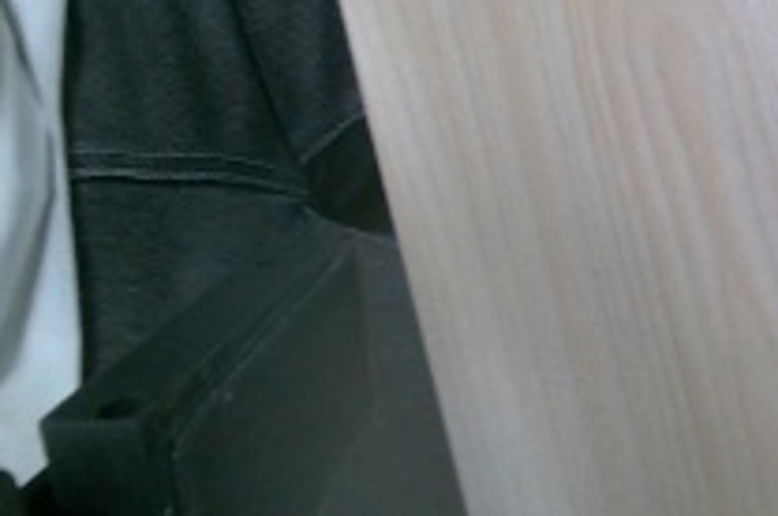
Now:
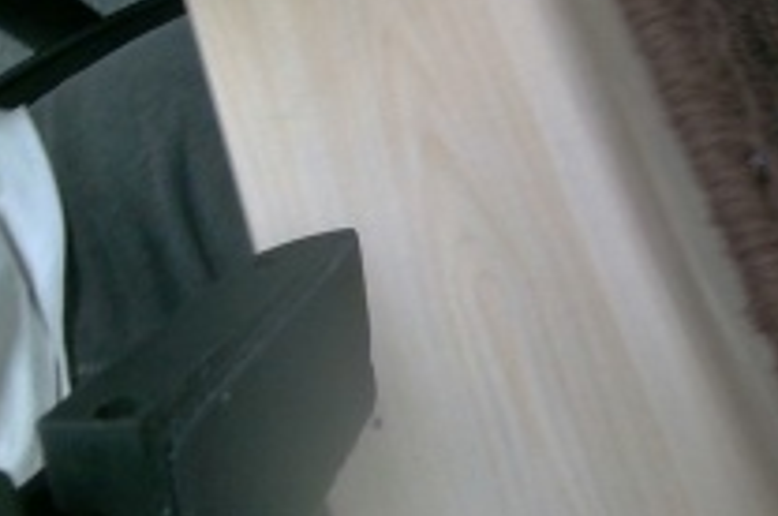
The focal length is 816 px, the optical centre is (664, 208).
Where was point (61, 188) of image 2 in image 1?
out of view
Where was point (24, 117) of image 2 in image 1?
out of view
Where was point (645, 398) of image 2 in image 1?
out of view
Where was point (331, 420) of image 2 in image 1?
on the gripper
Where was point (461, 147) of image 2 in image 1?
out of view
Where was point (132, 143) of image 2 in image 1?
out of view
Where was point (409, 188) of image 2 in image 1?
out of view
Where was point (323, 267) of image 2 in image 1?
on the gripper
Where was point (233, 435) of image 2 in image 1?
on the gripper
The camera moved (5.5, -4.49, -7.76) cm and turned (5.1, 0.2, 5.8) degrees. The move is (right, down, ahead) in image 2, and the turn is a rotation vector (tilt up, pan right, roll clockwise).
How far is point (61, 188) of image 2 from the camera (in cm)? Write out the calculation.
Same point in image 1: out of view, so can't triangulate
Depth by eye ≈ 37.4 cm
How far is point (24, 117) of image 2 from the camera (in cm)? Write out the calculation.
Same point in image 1: out of view, so can't triangulate
Depth by eye ≈ 40.5 cm
